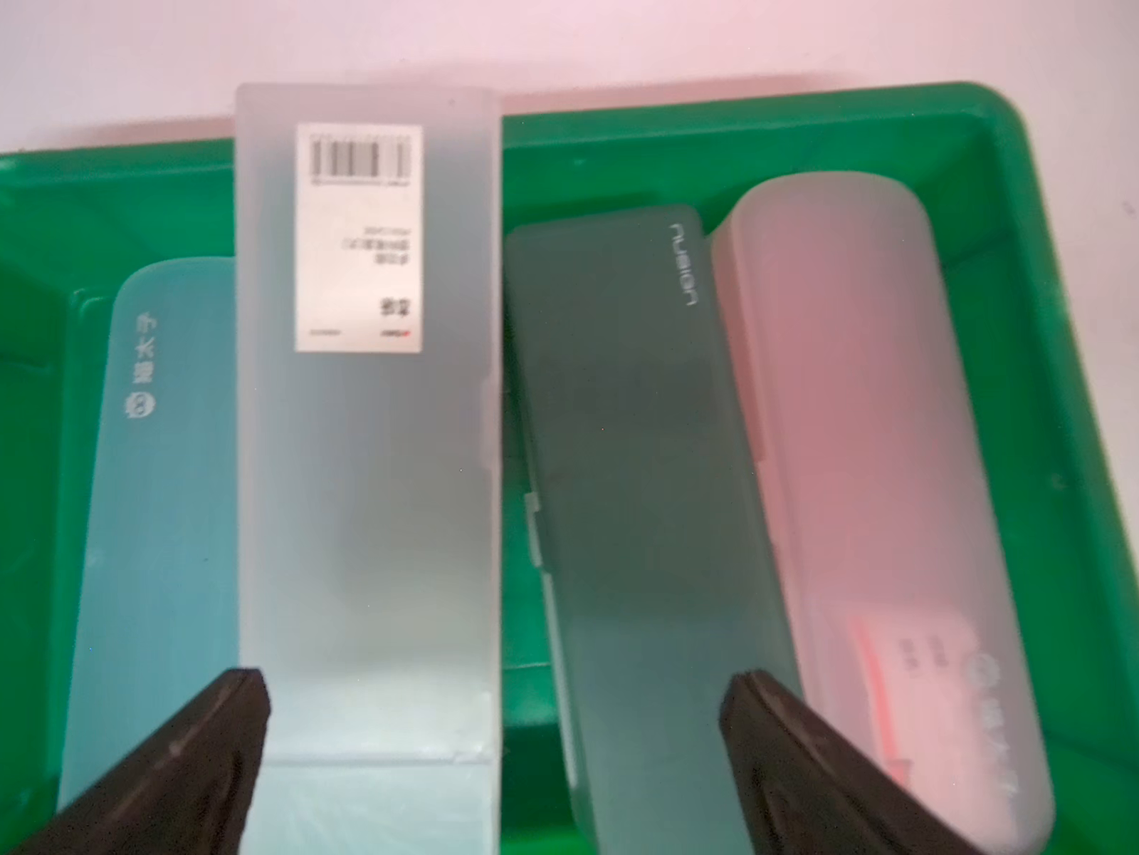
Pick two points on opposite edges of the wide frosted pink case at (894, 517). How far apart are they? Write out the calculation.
Real size ≈ 7.3 cm
Edge pixels: (773, 544), (989, 497)
Size in the image = sqrt((989 - 773)^2 + (544 - 497)^2) = 221 px
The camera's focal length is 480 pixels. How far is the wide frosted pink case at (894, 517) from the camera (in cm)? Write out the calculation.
Distance = focal length * real size / size in the image = 480 * 7.3 / 221 = 15.9 cm
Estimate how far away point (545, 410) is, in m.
0.16
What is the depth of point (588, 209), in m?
0.18
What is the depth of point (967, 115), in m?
0.16
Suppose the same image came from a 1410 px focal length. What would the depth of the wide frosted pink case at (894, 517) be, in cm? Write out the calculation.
Distance = focal length * real size / size in the image = 1410 * 7.3 / 221 = 46.6 cm
